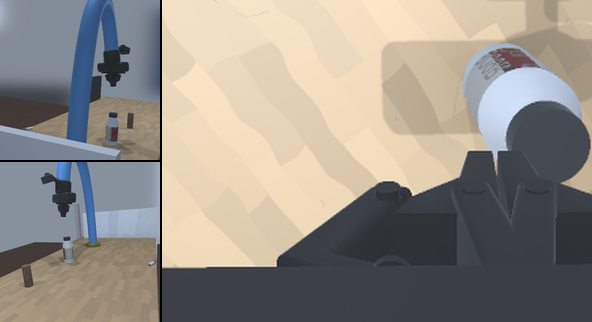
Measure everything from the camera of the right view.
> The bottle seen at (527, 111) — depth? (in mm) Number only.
220
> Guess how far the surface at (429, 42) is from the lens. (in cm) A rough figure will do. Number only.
31
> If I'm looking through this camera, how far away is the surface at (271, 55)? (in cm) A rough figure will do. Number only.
32
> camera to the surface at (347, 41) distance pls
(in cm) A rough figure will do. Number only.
32
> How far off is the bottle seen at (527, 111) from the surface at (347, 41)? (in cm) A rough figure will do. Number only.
13
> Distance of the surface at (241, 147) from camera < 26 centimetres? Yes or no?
no
